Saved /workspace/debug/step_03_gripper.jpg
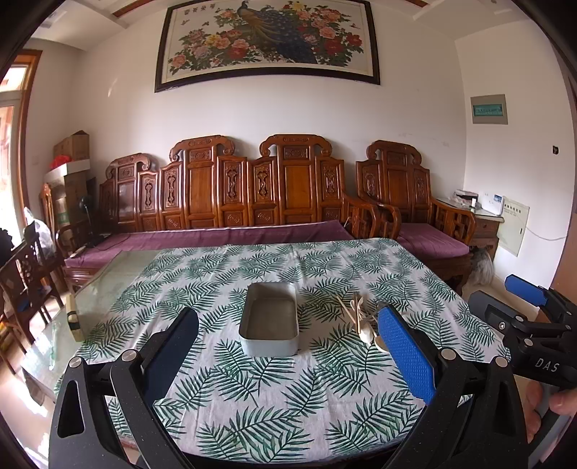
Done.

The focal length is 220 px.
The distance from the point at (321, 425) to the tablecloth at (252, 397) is 0.13 m.
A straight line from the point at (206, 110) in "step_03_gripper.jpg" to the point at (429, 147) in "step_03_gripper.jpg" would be 1.88 m long.
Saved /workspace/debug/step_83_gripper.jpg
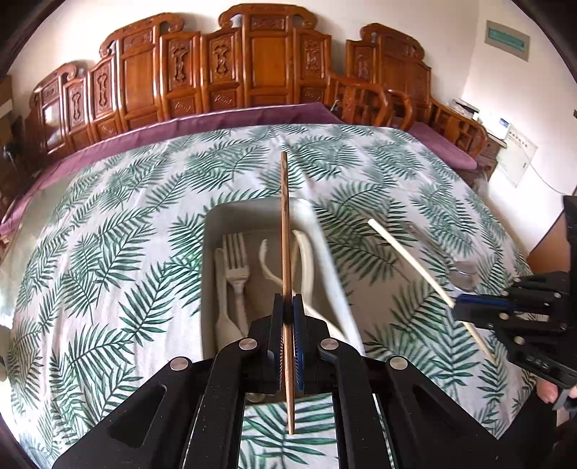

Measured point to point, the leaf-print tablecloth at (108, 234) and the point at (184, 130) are 0.71 m apart.
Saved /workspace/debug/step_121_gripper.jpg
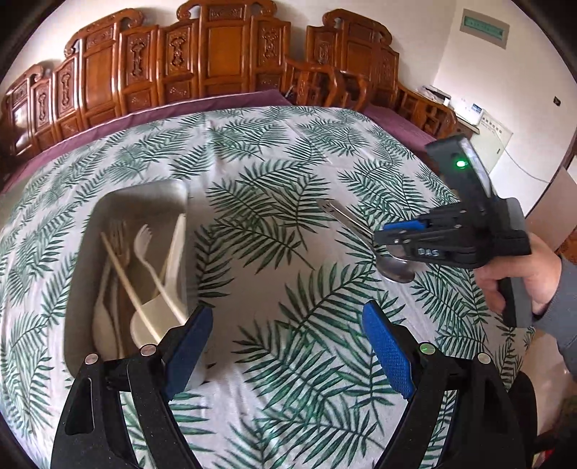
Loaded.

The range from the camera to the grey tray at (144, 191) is 0.21 m.
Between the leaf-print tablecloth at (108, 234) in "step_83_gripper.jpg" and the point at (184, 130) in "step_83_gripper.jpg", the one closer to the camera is the leaf-print tablecloth at (108, 234) in "step_83_gripper.jpg".
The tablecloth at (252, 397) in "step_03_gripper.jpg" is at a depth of 0.32 m.
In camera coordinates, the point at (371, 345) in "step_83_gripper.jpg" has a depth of 0.21 m.
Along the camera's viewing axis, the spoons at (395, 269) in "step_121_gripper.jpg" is 0.24 m out.
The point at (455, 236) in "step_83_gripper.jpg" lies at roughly 0.32 m from the camera.
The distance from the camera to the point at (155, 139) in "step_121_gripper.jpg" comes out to 0.37 m.
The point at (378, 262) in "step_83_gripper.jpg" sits 0.27 m from the camera.
